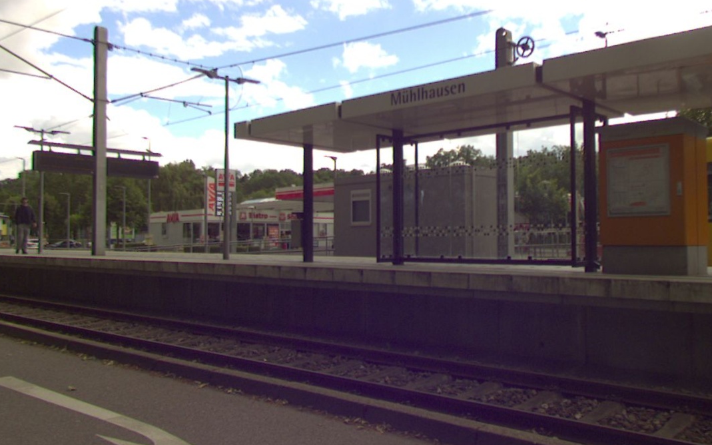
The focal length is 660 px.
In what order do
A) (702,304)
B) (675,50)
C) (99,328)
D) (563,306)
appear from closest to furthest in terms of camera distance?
(702,304) < (675,50) < (563,306) < (99,328)

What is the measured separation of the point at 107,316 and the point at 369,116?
656cm

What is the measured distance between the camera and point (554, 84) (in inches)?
329

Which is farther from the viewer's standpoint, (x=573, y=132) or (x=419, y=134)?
(x=419, y=134)

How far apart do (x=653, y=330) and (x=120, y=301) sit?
1188 centimetres

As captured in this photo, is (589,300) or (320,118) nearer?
(589,300)

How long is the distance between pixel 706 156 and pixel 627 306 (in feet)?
9.52

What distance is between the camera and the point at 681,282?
21.4 feet

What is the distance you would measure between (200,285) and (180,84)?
10521 mm

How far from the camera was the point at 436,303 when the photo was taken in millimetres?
9301

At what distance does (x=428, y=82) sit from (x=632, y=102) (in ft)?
9.62

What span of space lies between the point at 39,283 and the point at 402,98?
13227mm

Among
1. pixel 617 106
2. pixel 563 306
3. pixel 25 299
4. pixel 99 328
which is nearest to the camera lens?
pixel 563 306

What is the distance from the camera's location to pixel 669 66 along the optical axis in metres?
7.53

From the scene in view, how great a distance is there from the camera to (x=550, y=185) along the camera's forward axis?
131 feet

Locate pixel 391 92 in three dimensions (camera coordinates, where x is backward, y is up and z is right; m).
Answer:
(-9.99, 1.90, 0.53)

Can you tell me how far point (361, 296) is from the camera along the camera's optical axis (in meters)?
10.3

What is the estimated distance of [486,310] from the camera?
8774mm

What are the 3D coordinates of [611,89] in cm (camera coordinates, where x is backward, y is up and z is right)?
(-861, 169, 335)

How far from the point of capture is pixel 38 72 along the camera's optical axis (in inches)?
741

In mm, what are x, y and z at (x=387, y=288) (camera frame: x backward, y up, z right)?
(-9146, -873, 433)

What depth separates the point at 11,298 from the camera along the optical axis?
747 inches

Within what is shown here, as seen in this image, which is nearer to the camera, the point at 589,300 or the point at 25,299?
the point at 589,300
